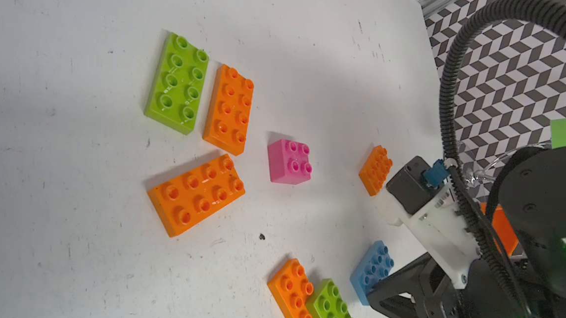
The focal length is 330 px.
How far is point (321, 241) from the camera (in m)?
0.319
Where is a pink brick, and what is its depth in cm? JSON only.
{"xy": [290, 169], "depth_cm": 28.0}
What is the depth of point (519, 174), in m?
0.197
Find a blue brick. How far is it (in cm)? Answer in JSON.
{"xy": [373, 270], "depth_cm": 35.3}
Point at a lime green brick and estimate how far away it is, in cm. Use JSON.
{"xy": [171, 103], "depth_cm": 22.2}
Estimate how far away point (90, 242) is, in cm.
18.1
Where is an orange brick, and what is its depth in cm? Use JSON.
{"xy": [201, 192], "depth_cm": 22.6}
